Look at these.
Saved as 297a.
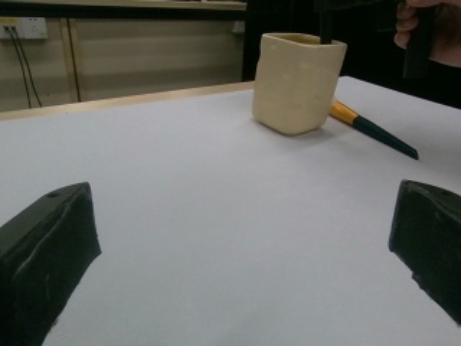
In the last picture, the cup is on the right.
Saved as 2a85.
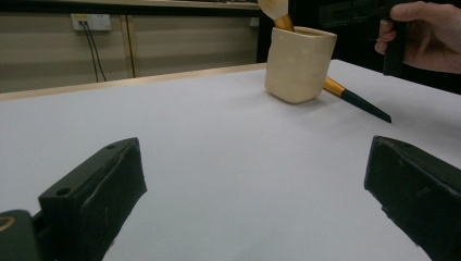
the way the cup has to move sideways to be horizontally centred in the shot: left.
